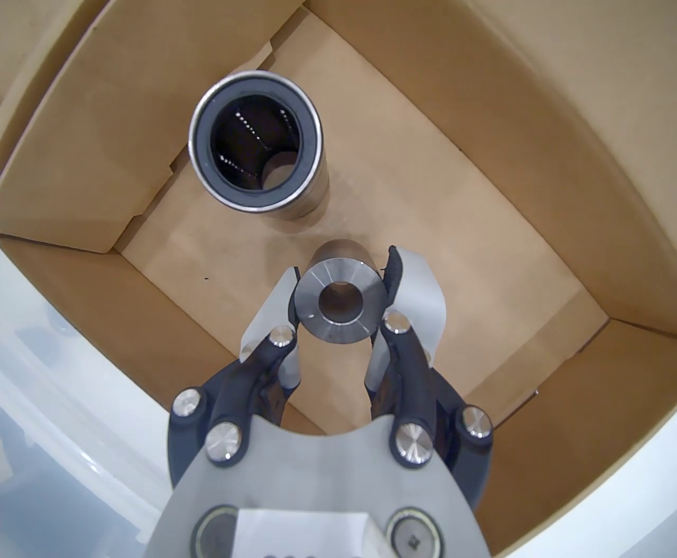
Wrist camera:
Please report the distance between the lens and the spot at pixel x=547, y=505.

about 11.7 cm

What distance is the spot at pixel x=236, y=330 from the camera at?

about 17.4 cm

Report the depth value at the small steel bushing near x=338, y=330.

about 10.6 cm

